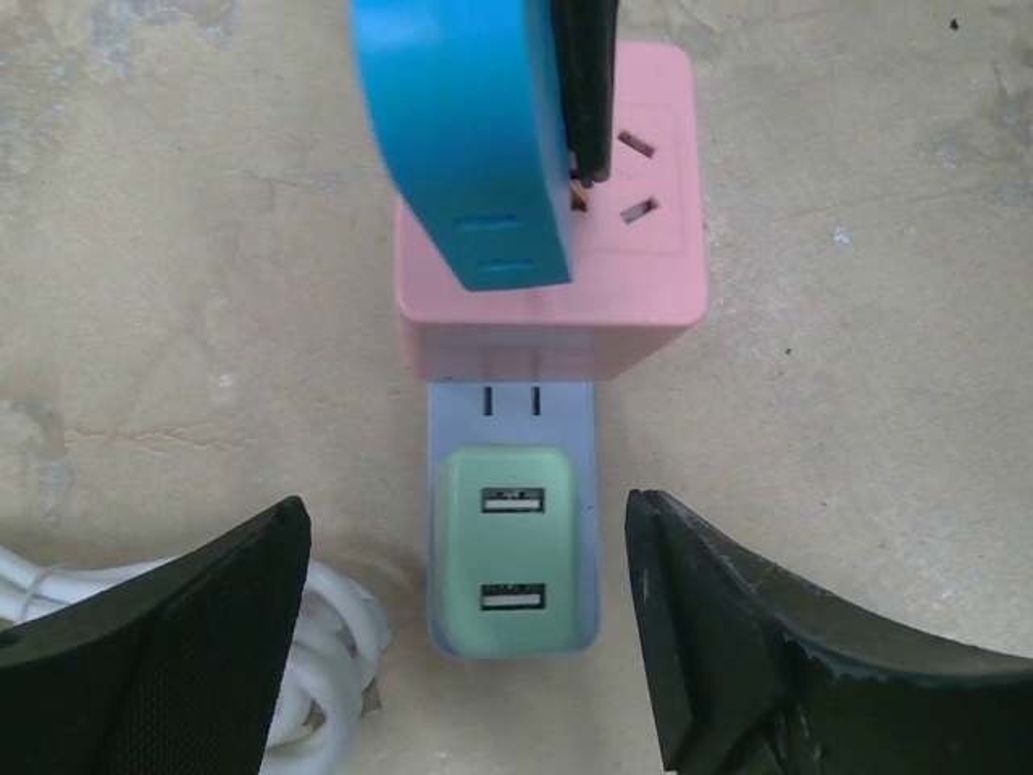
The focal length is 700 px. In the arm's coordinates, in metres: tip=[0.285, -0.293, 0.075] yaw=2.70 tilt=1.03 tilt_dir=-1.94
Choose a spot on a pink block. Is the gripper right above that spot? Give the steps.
Pink block: pixel (577, 330)
Where the gripper would land: (477, 507)
Offset right in the picture ≈ 0.022 m
Offset up in the picture ≈ 0.033 m
Picture right, in the arm's axes = (cos(yaw), sin(yaw)) = (cos(2.70), sin(2.70)) = (-0.904, 0.427)
Picture up, in the arm's axes = (-sin(yaw), cos(yaw)) = (-0.427, -0.904)
Move = offset right × picture right + offset up × picture up = 0.022 × (-0.904, 0.427) + 0.033 × (-0.427, -0.904) = (-0.034, -0.020) m
Goal = tip + move = (0.285, -0.293) + (-0.034, -0.020) = (0.251, -0.313) m
Distance to move = √((-0.034)² + (-0.020)²) = 0.039 m
Lined up (within 0.02 m)? 0.039 ≥ 0.02, so no
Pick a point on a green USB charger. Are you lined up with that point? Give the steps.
Green USB charger: pixel (506, 499)
Where the gripper would land: (477, 507)
Offset right in the picture ≈ 0.008 m
Offset up in the picture ≈ 0.002 m
Picture right, in the arm's axes = (cos(yaw), sin(yaw)) = (cos(2.70), sin(2.70)) = (-0.904, 0.427)
Picture up, in the arm's axes = (-sin(yaw), cos(yaw)) = (-0.427, -0.904)
Move = offset right × picture right + offset up × picture up = 0.008 × (-0.904, 0.427) + 0.002 × (-0.427, -0.904) = (-0.008, 0.002) m
Goal = tip + move = (0.285, -0.293) + (-0.008, 0.002) = (0.277, -0.291) m
Distance to move = √((-0.008)² + 0.002²) = 0.008 m
Lined up (within 0.02 m)? 0.008 < 0.02, so yes
